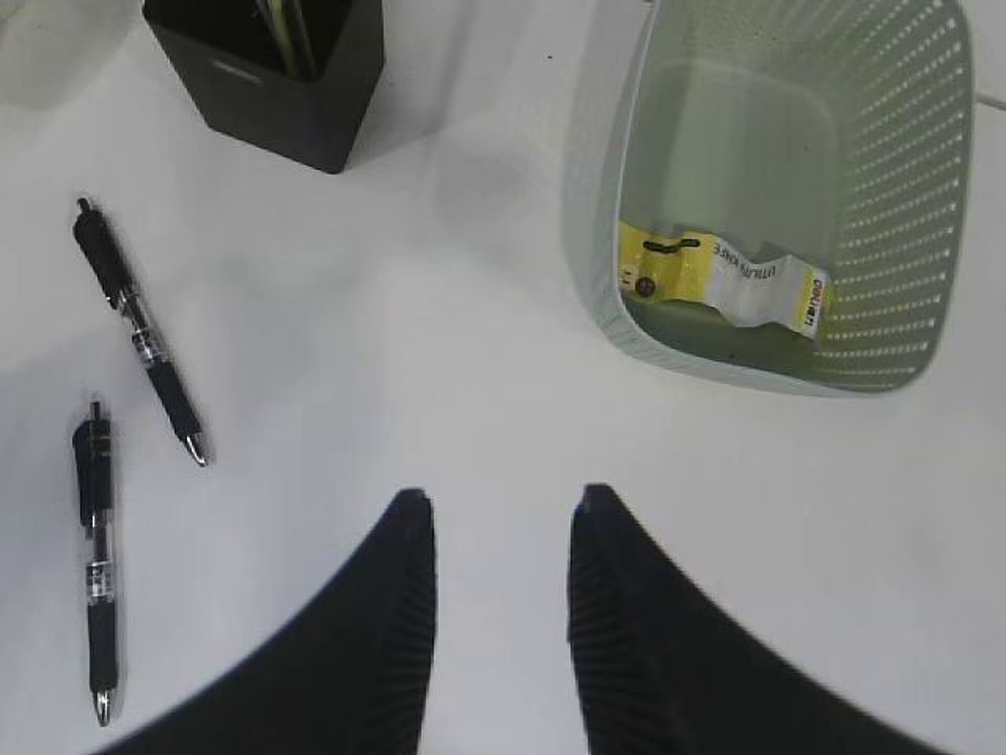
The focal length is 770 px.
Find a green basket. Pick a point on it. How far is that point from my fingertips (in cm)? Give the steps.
Where the fingertips would meet: at (498, 509), depth ≈ 12.1 cm
Green basket: at (605, 236), depth ≈ 35.0 cm
Forward = object depth - fingertip depth = 35.0 - 12.1 = 22.9 cm
Right of the fingertips ≈ 4.6 cm
Down from the fingertips ≈ -7.6 cm
Straight-line distance = √(forward² + right² + down²) = √(22.9² + 4.6² + (-7.6)²) = 24.6 cm
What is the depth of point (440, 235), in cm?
41.2
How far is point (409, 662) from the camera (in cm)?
9.2
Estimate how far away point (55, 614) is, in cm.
36.3
